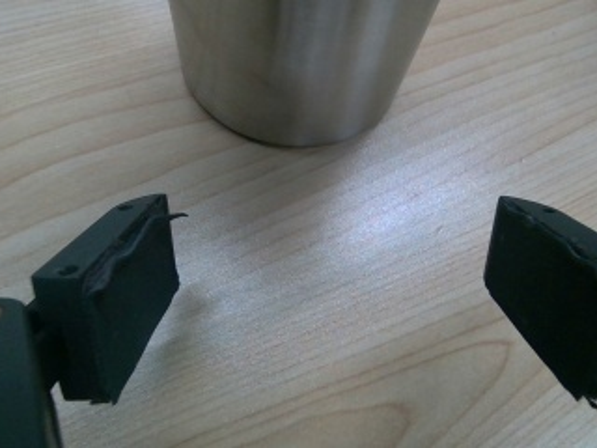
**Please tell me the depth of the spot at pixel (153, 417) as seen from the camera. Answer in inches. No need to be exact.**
4 in

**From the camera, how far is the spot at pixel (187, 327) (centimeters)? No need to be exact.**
12 cm

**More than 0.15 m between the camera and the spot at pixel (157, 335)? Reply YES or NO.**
NO

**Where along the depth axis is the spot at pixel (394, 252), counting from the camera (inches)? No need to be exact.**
5 in

